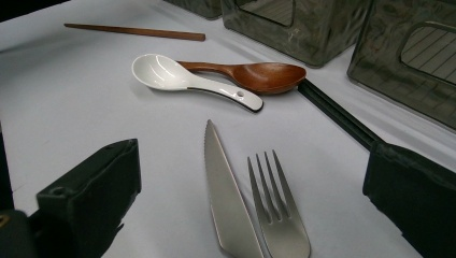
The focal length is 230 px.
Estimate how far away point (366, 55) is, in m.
0.183
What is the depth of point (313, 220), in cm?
13.4
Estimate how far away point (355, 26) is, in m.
0.221
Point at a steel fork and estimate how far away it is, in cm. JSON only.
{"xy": [281, 223], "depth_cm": 13.4}
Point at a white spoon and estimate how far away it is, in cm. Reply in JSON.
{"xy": [158, 72], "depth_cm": 23.2}
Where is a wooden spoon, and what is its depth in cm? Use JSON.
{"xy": [267, 77], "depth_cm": 20.4}
